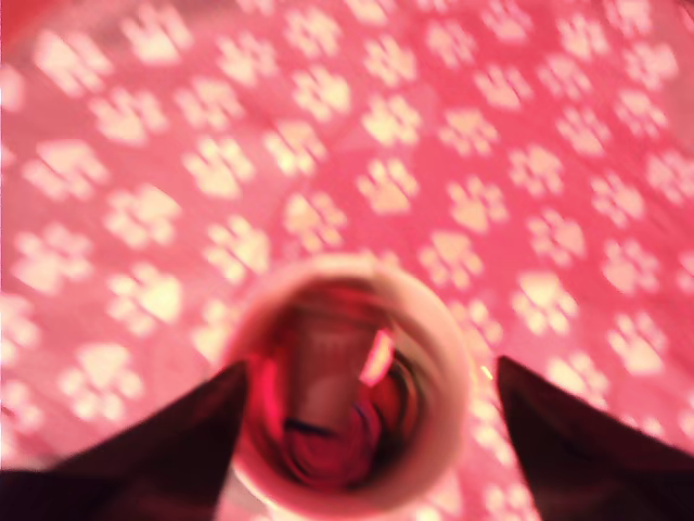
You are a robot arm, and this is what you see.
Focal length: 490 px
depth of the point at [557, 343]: 24.8 cm
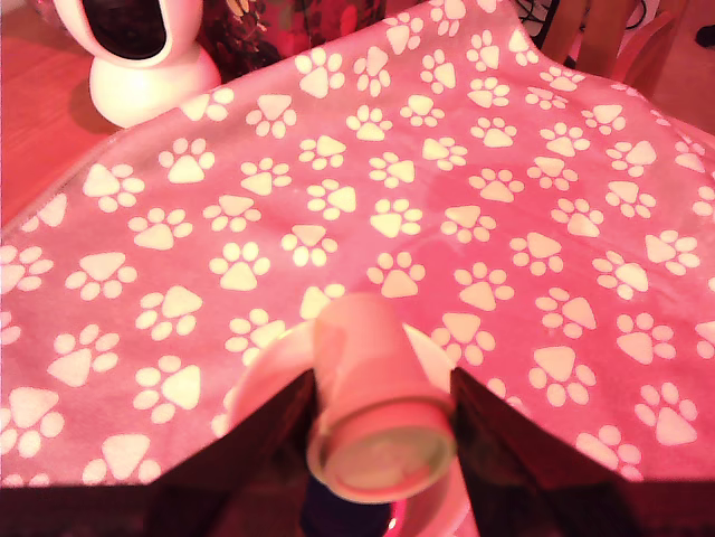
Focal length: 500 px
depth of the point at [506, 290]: 28.9 cm
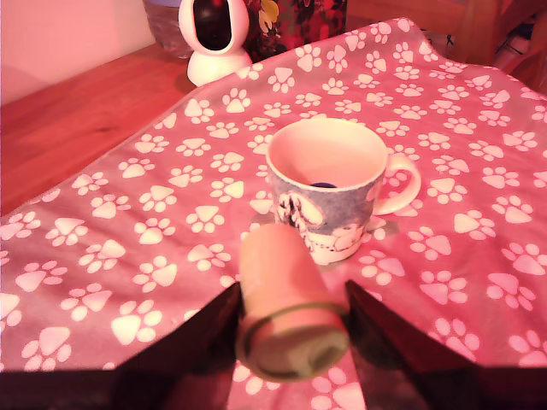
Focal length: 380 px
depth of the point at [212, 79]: 46.6 cm
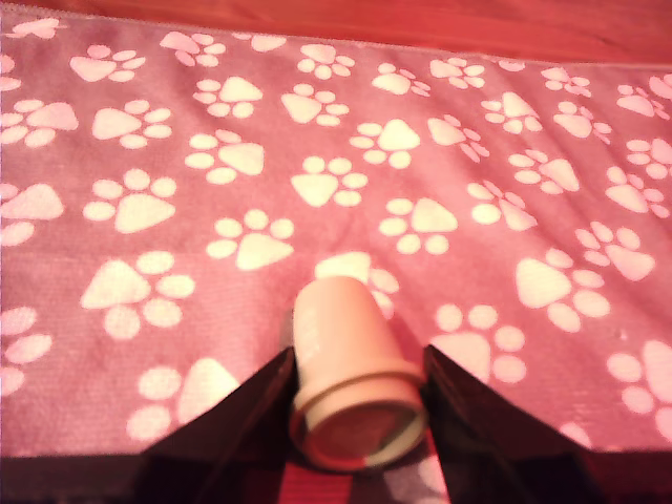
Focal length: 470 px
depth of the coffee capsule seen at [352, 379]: 10.2 cm
